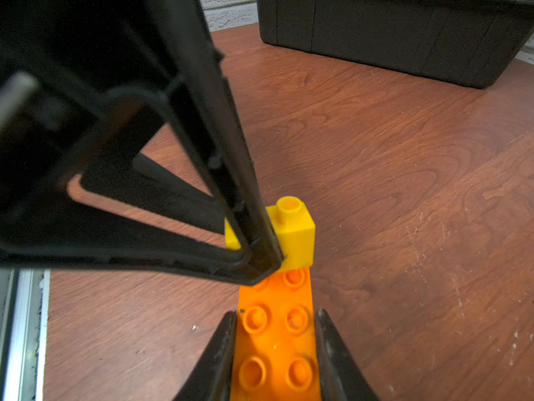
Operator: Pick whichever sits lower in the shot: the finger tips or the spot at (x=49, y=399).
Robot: The spot at (x=49, y=399).
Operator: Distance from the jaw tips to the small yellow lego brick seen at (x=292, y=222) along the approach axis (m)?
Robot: 0.011 metres forward.
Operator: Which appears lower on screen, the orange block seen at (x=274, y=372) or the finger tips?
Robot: The orange block seen at (x=274, y=372).
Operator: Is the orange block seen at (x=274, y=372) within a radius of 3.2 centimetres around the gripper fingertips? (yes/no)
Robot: yes
